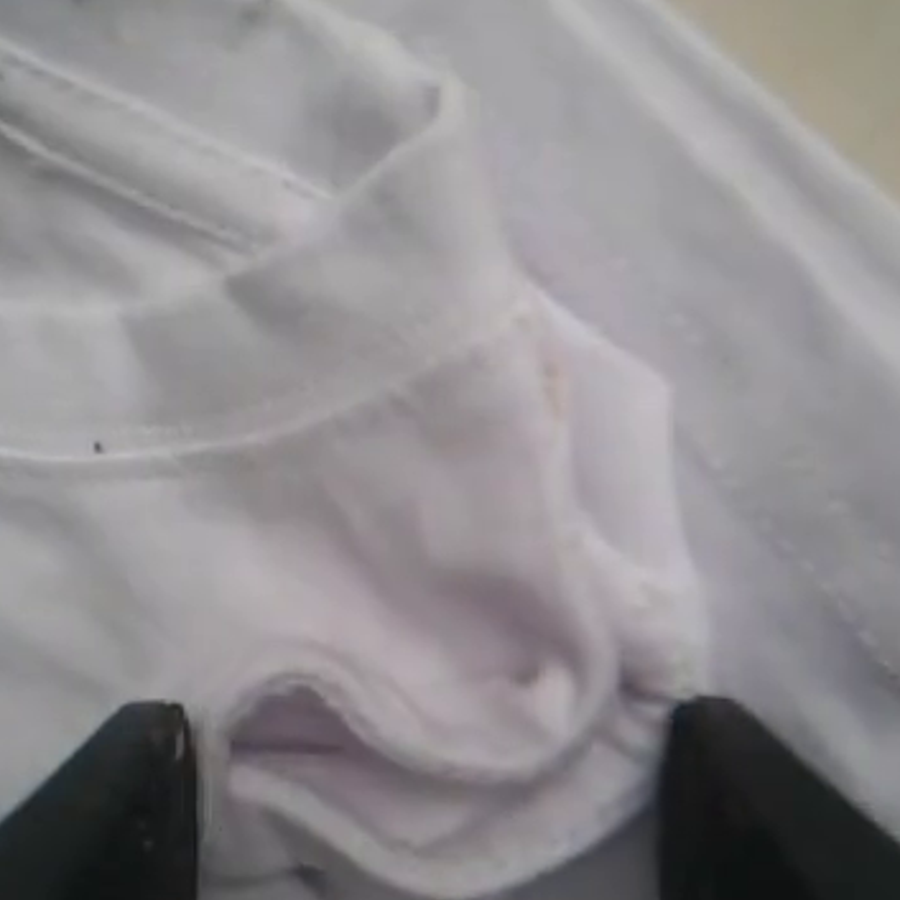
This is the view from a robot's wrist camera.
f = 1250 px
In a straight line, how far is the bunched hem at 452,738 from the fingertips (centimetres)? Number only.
0.7
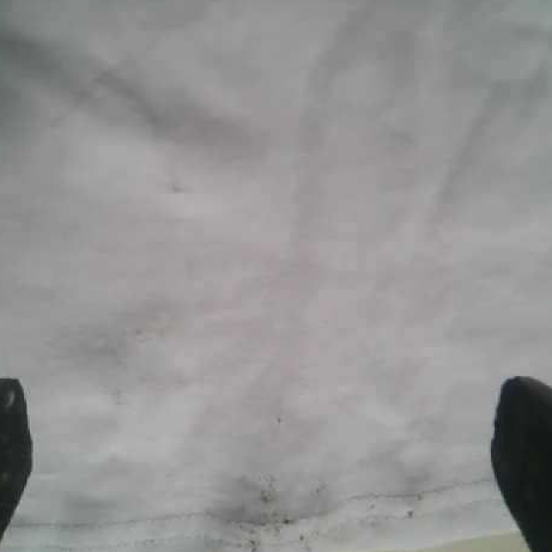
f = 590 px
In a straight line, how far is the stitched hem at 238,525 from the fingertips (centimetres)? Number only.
7.6
